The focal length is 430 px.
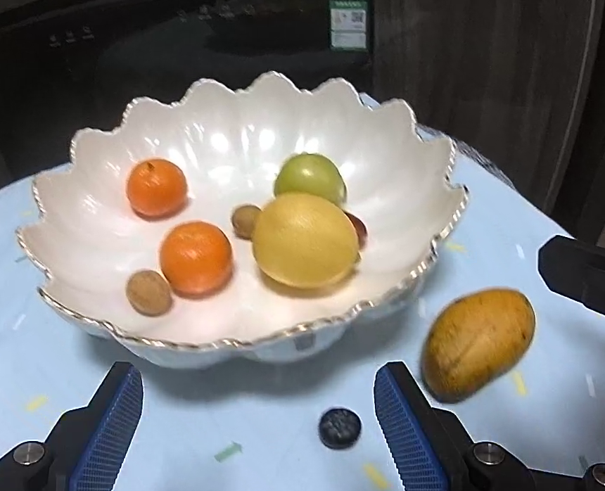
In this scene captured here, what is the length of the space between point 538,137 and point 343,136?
0.399m

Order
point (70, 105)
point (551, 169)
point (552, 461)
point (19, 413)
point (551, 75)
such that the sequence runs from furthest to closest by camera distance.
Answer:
1. point (551, 169)
2. point (70, 105)
3. point (551, 75)
4. point (19, 413)
5. point (552, 461)

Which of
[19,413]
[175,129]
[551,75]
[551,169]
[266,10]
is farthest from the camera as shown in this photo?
[551,169]

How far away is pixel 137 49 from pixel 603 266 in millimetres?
558

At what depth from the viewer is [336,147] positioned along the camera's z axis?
1.171ft

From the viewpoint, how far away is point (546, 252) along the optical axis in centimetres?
12.6

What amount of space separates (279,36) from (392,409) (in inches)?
19.44

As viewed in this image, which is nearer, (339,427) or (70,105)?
(339,427)

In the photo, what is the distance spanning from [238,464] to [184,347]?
0.072m

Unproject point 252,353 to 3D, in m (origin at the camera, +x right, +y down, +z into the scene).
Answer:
(-0.021, 0.046, 0.179)

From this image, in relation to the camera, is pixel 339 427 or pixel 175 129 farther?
pixel 175 129

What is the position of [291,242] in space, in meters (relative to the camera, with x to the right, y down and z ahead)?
(-0.006, -0.002, 0.237)

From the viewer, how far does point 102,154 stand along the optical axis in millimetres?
316

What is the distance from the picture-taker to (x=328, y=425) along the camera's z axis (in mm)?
196

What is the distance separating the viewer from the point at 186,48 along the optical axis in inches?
19.71

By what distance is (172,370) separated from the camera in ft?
0.755

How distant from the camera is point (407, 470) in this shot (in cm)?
9.0

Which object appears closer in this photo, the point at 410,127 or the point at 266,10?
the point at 410,127

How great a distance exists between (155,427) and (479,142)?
566 mm

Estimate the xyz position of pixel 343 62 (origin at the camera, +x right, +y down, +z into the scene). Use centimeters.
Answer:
(5.6, -23.2, 51.5)

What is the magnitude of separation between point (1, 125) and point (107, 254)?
1.590 feet

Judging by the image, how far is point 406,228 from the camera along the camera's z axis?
0.279 meters

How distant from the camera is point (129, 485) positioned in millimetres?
177
